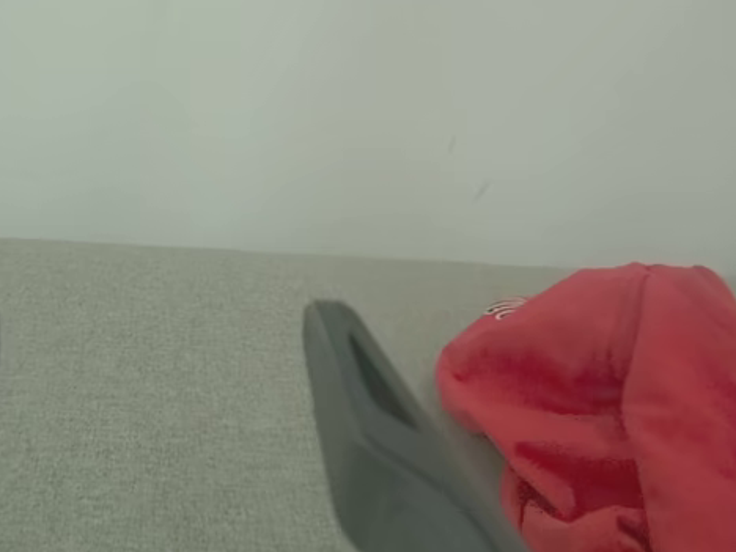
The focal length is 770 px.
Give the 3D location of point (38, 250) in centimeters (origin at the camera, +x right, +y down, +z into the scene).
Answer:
(-18.9, -1.6, 41.1)

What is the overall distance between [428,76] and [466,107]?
40 millimetres

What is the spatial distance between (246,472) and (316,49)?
1.291 ft

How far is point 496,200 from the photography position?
670 millimetres

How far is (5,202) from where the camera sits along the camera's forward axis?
1.841ft

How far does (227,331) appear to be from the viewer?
357 mm

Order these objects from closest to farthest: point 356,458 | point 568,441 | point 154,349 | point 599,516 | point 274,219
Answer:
point 356,458
point 599,516
point 568,441
point 154,349
point 274,219

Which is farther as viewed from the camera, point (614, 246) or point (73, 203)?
point (614, 246)

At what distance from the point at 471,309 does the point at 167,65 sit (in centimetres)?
29.4

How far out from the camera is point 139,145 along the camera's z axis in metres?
0.574

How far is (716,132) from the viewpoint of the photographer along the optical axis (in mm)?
690

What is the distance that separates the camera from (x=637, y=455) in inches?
9.76

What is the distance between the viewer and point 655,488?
241mm

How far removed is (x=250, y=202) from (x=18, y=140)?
0.631 ft

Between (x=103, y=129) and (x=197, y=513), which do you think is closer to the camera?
(x=197, y=513)

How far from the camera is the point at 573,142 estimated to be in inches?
26.16

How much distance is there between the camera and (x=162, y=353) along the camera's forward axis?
1.083 ft

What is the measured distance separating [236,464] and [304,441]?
0.031 meters

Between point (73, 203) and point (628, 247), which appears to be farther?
point (628, 247)

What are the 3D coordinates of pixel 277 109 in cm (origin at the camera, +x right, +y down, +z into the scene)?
(-7.0, -12.9, 59.3)

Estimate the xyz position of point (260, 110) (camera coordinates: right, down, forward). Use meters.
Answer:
(-0.083, -0.128, 0.589)

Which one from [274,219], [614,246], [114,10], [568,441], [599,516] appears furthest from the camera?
[614,246]

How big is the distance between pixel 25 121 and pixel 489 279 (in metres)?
0.353
